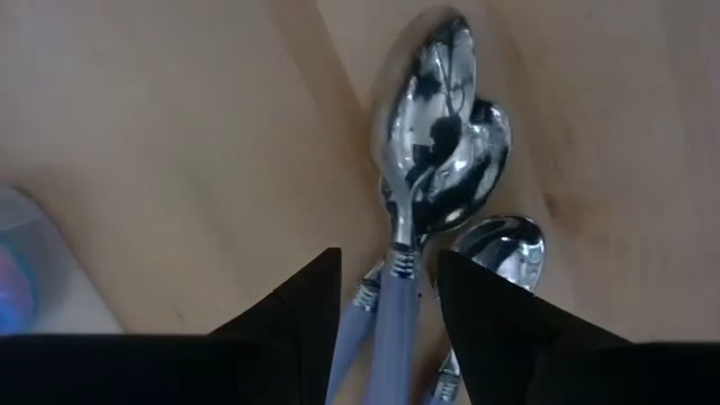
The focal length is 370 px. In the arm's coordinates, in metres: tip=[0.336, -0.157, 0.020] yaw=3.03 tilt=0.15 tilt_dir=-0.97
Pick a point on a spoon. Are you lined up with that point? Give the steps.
Spoon: pixel (503, 243)
Where the gripper would land: (396, 259)
Gap right in the image ≈ 0.035 m
Gap up in the image ≈ 0.005 m
Image right, in the arm's axes = (cos(yaw), sin(yaw)) = (cos(3.03), sin(3.03)) = (-0.994, 0.111)
Image up, in the arm's axes = (-sin(yaw), cos(yaw)) = (-0.111, -0.994)
Move = gap right × image right + gap up × image up = 0.035 × (-0.994, 0.111) + 0.005 × (-0.111, -0.994) = (-0.035, -0.001) m
New position = tip + move = (0.336, -0.157) + (-0.035, -0.001) = (0.301, -0.158) m
Length of the move = √((-0.035)² + (-0.001)²) = 0.035 m
Lined up (within 0.02 m)? 0.035 ≥ 0.02, so no
